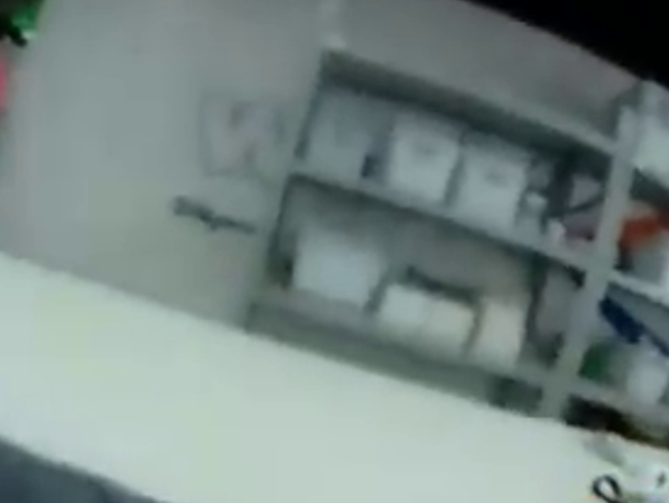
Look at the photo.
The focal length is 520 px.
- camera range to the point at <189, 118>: 2.71 m
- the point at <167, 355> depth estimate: 0.77 m
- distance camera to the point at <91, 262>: 2.68 m
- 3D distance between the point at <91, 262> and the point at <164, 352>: 2.19 m
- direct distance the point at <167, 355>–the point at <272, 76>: 2.26 m
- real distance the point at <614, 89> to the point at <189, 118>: 2.62 m
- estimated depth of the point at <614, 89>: 2.87 m
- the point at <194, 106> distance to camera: 2.70 m
